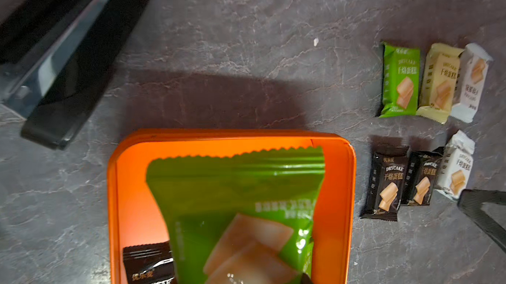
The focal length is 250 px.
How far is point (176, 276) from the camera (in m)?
0.075
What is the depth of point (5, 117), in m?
0.165
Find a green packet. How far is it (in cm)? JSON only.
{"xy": [237, 205], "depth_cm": 7.0}
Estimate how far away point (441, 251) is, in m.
0.367
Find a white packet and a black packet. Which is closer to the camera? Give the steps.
White packet: at (456, 162), depth ≈ 32.8 cm
Black packet: at (390, 159), depth ≈ 28.0 cm
Depths: 28.0 < 32.8
Closer: black packet
